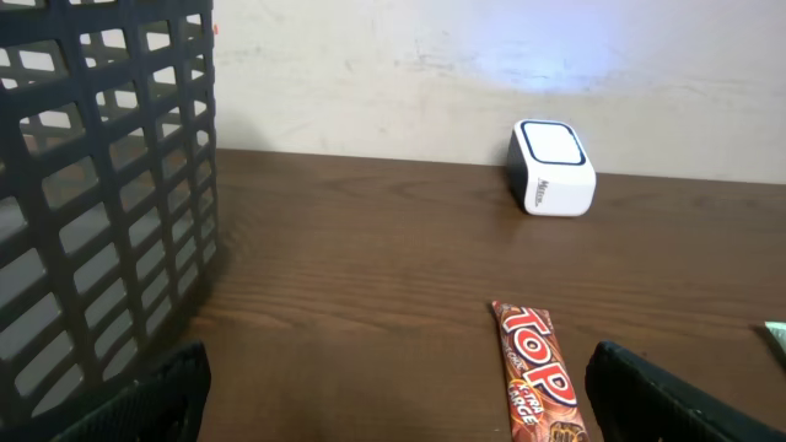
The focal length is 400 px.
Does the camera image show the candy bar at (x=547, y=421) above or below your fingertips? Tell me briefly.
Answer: In the camera image, the candy bar at (x=547, y=421) is below the fingertips.
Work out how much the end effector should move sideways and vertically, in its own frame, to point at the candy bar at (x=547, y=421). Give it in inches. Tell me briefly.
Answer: Go 3.8 in right and 6.0 in down.
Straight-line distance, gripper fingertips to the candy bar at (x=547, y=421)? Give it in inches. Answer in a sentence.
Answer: The candy bar at (x=547, y=421) is located 8.0 in from the end effector's fingertips.
